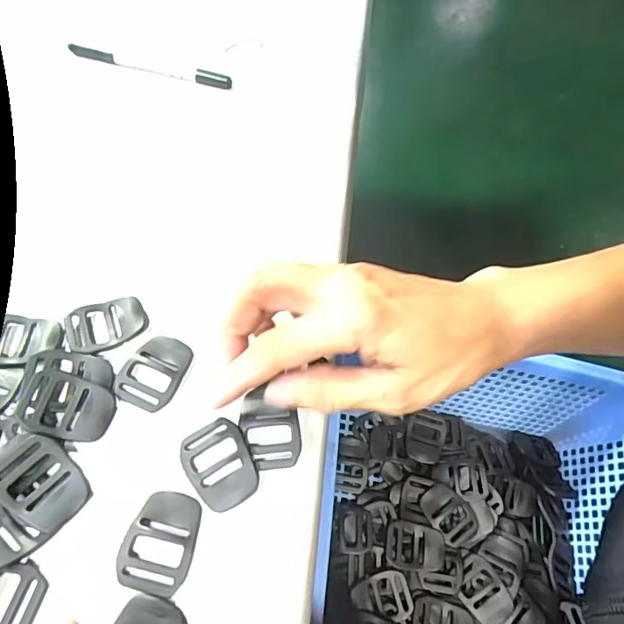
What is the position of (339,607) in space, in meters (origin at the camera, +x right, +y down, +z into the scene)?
(0.017, 0.186, 0.307)

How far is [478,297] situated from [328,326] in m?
0.072

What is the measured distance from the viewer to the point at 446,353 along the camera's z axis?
205 mm

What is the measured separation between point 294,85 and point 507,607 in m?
1.158

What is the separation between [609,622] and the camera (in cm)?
22.5

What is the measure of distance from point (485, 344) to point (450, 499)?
17.4cm

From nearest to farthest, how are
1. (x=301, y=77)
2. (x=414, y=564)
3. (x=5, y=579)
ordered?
1. (x=5, y=579)
2. (x=414, y=564)
3. (x=301, y=77)

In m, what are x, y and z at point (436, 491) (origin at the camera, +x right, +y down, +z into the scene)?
(0.087, 0.125, 0.341)

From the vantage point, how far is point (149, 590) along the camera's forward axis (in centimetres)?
19.4

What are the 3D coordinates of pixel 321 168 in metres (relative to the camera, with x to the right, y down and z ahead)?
(0.028, -0.429, 1.464)

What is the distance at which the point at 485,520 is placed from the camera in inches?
13.31

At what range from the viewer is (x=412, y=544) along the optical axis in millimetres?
328

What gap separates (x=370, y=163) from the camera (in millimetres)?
1777

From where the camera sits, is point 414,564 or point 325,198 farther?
point 325,198

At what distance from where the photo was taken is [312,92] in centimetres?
118.6

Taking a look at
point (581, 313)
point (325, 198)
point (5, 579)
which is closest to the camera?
point (5, 579)

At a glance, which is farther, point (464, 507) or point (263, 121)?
point (263, 121)

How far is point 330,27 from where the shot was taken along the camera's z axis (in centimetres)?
101.5

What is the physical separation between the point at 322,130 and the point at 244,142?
225 mm

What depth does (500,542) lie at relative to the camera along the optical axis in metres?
0.334

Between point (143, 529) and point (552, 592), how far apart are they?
0.273 metres

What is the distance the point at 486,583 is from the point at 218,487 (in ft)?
0.695

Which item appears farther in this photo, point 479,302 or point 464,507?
point 464,507
